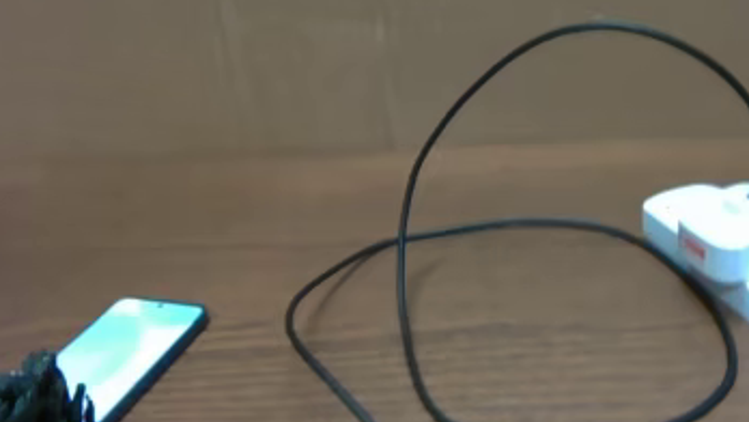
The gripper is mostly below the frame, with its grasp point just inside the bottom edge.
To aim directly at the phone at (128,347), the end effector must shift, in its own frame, down.
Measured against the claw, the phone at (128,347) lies left.
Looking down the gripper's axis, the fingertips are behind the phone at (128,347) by 26.4 cm.
